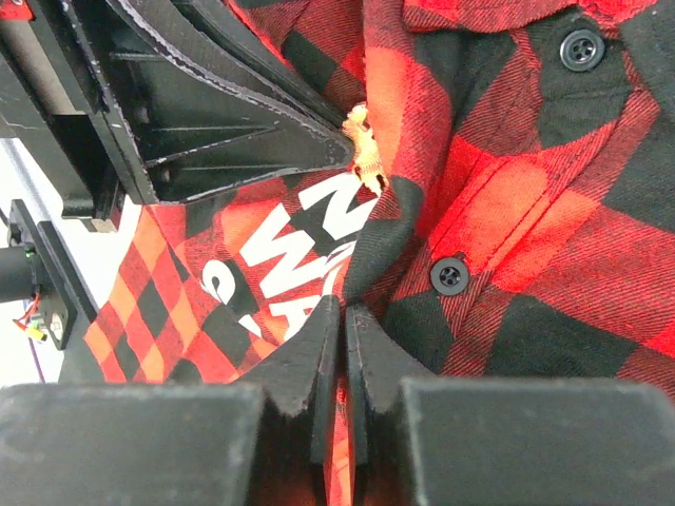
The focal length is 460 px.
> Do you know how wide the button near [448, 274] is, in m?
0.013 metres.
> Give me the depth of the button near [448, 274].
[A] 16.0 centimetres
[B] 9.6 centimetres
A
